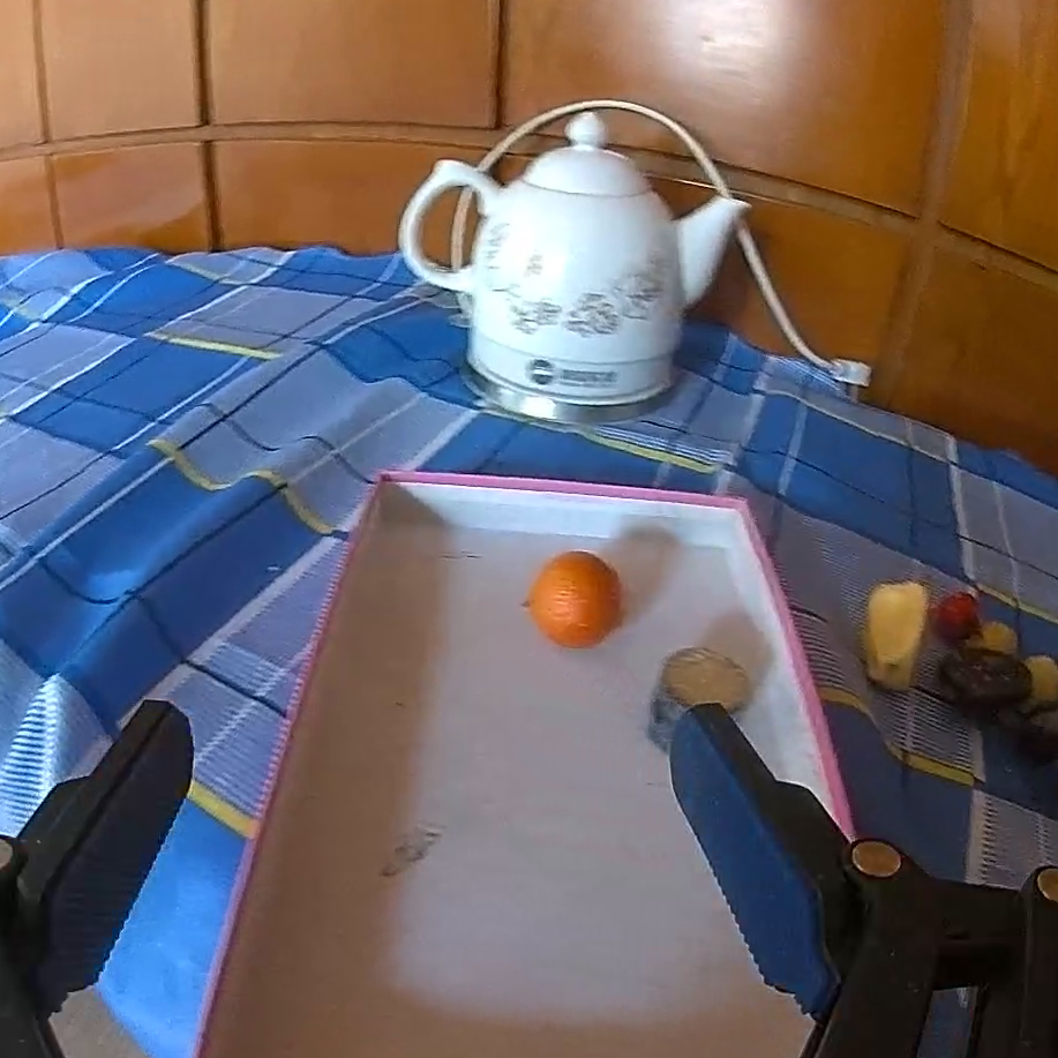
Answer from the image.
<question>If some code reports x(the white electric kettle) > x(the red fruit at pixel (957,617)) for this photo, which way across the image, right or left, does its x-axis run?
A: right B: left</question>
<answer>B</answer>
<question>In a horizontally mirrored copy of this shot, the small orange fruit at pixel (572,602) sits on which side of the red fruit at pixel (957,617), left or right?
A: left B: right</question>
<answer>B</answer>
